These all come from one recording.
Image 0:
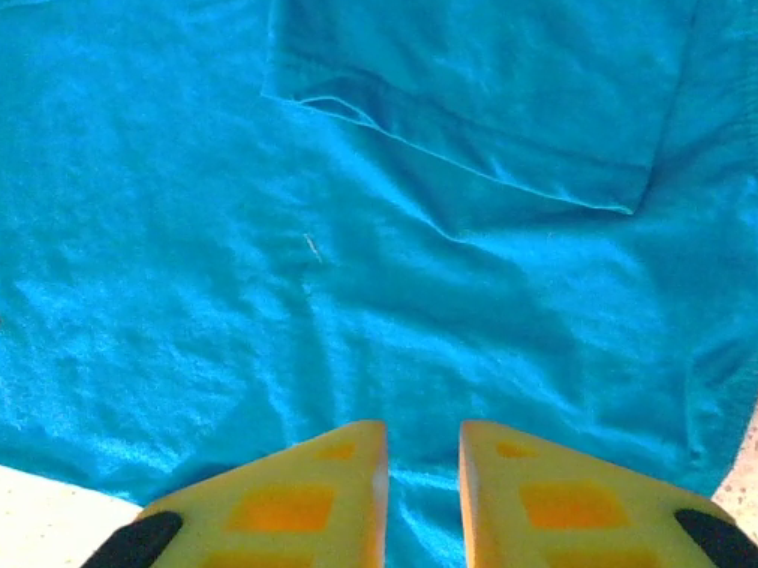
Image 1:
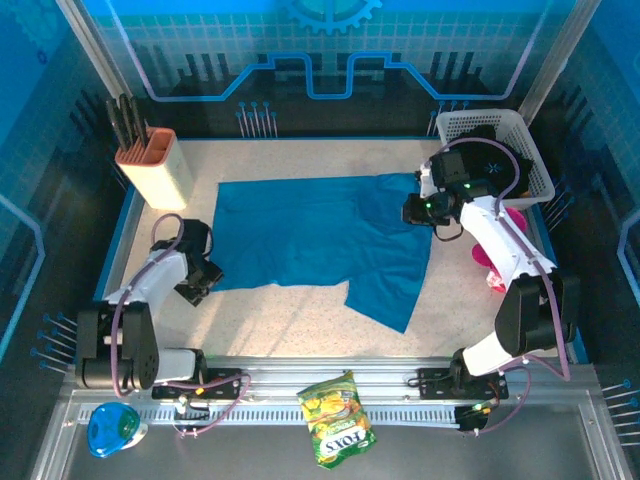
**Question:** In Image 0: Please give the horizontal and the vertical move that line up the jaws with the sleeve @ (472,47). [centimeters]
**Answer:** Slide 2.2 centimetres right and 3.4 centimetres up.

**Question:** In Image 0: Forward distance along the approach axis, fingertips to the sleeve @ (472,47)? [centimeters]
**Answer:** It's 18.0 centimetres.

